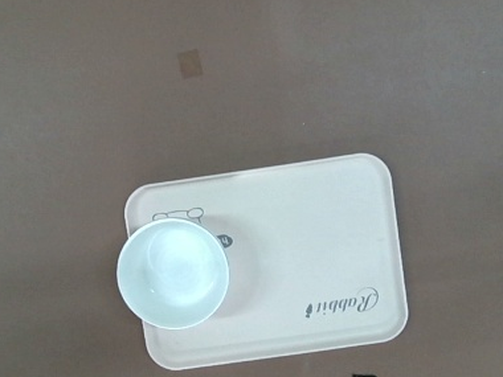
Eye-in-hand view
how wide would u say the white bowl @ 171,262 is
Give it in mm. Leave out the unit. 118
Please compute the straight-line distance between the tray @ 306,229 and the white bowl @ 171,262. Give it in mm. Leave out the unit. 158
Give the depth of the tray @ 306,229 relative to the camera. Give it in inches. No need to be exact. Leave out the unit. 23
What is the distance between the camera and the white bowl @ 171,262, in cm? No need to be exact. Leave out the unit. 58
